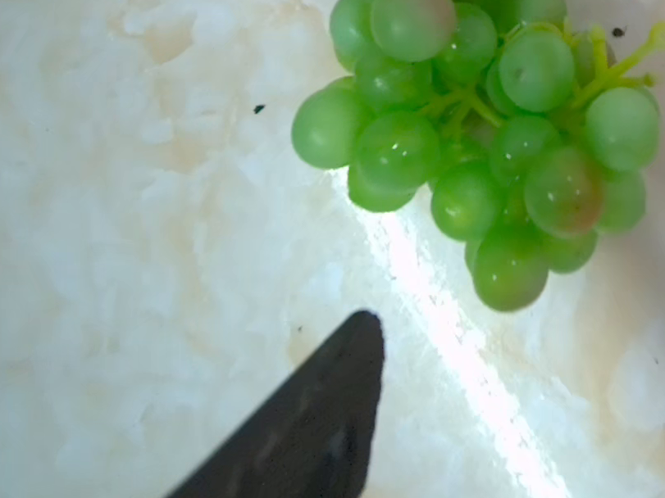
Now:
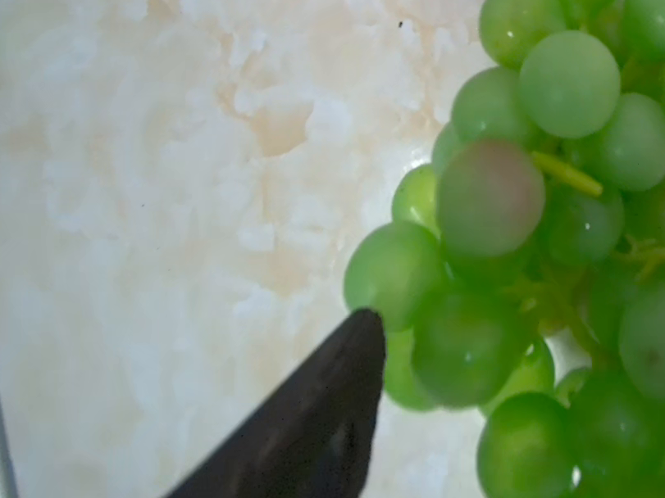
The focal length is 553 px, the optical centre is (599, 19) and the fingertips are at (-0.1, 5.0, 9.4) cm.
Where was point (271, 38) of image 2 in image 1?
out of view
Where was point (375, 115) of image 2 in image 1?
[252, 11]
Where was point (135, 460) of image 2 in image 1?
[64, 342]
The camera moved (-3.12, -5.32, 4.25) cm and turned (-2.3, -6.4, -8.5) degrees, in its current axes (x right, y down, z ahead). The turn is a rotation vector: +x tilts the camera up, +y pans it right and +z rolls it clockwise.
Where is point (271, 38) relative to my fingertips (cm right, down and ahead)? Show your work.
Same point in image 1: out of view, so can't triangulate
Estimated depth ≈ 17.2 cm
Right of the camera = (x − centre x) × depth ÷ focal length = (271 − 599) × 17.2 ÷ 553 = -10.2 cm
Down from the camera = (y − centre y) × depth ÷ focal length = (38 − 19) × 17.2 ÷ 553 = 0.6 cm
From the fingertips = (right, down, depth) − fingertips = (-10.2, 0.6, 17.2) − (-0.1, 5.0, 9.4) = (-10.1, -4.4, 7.8) cm
Between the fingers? no
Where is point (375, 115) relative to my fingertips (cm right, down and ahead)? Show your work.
Same point in image 1: (252, 11)
Lens distortion: small
With the camera's turn undone = (252, 11) rotated by (2.3, 6.4, 8.5) degrees = (338, -54)
Disparity in y = -54 − 115 = -169 px
Pixels from centre = -54 − 19 = -73 px
Depth = (focal length × move down − pixels from centre × move ahead) ÷ disparity = (553 × (-5.32) − (-73) × 4.25) ÷ (-169) = (-2941.96 − (-310.25)) ÷ (-169) = -2631.71 ÷ (-169) = 15.6 cm
Right of the camera = (x − centre x) × depth ÷ focal length = (375 − 599) × 15.6 ÷ 553 = -6.3 cm
Down from the camera = (y − centre y) × depth ÷ focal length = (115 − 19) × 15.6 ÷ 553 = 2.7 cm
From the fingertips = (right, down, depth) − fingertips = (-6.3, 2.7, 15.6) − (-0.1, 5.0, 9.4) = (-6.2, -2.3, 6.2) cm
Between the fingers? no
